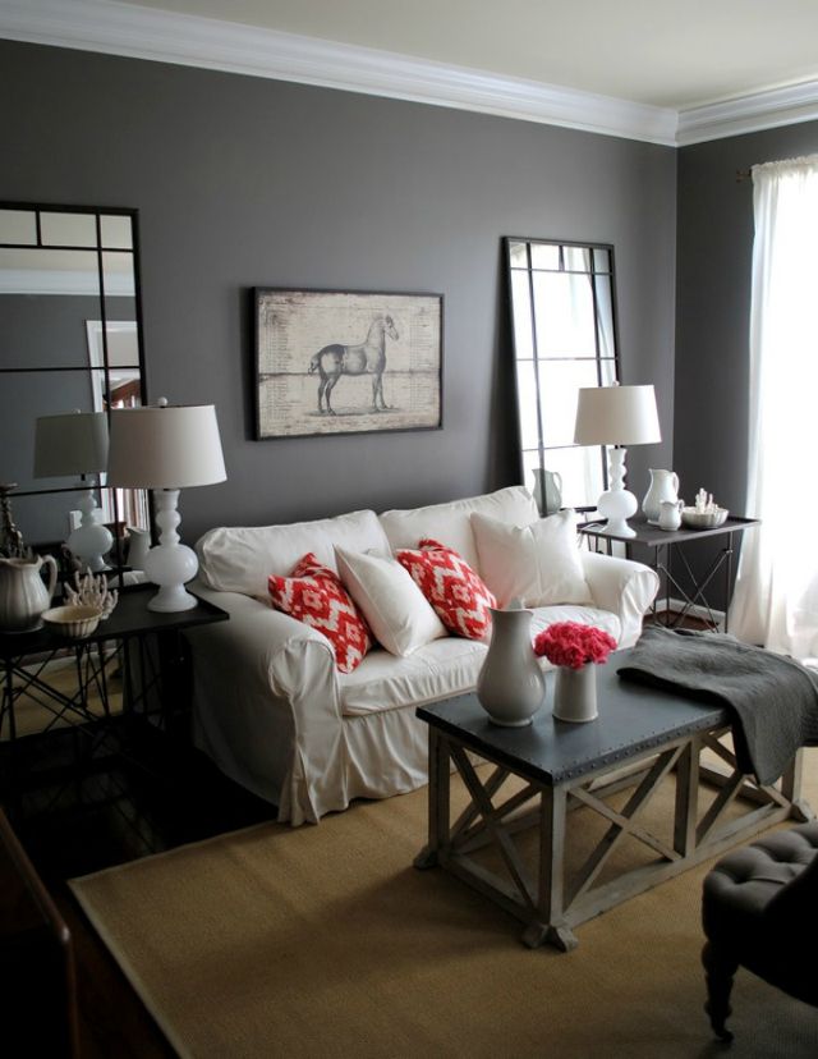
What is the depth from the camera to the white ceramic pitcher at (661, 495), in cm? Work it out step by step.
Opposite edges: (666, 469), (653, 525)
Actual span across the line of sight: about 28.1 cm
Span in pixels = sqrt((666 - 653)^2 + (525 - 469)^2) = 57 px
Focal length: about 960 px
Distance from the camera = focal length * actual span / span in pixels = 960 * 28.1 / 57 = 473.3 cm
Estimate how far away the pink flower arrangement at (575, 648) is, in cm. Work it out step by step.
Opposite edges: (534, 640), (615, 650)
Actual span across the line of sight: about 22.8 cm
Span in pixels = sqrt((615 - 534)^2 + (650 - 640)^2) = 82 px
Distance from the camera = focal length * actual span / span in pixels = 960 * 22.8 / 82 = 266.9 cm
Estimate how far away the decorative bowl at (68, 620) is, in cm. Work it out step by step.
Opposite edges: (42, 618), (99, 624)
Actual span across the line of sight: about 17.8 cm
Span in pixels = sqrt((99 - 42)^2 + (624 - 618)^2) = 57 px
Distance from the camera = focal length * actual span / span in pixels = 960 * 17.8 / 57 = 299.8 cm
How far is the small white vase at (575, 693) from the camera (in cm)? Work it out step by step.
Opposite edges: (576, 668), (576, 724)
Actual span across the line of sight: about 16.1 cm
Span in pixels = 724 - 668 = 56 px
Distance from the camera = focal length * actual span / span in pixels = 960 * 16.1 / 56 = 276.0 cm
